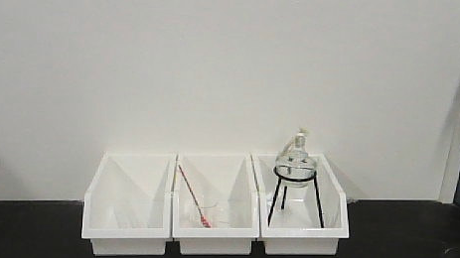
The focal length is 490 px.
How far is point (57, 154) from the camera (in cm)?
104.4
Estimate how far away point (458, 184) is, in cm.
105.6
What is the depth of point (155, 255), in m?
0.894
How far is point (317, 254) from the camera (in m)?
0.890
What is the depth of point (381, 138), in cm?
103.6
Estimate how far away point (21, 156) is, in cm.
104.8
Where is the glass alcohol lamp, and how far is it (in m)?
(294, 164), 0.930 m
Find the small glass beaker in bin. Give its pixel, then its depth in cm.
(208, 212), 99.8 cm
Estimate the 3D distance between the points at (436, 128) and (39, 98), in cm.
83.0
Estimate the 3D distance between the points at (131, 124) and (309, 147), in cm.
37.8
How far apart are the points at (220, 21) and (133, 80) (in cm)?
20.7
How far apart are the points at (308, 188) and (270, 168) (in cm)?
9.7
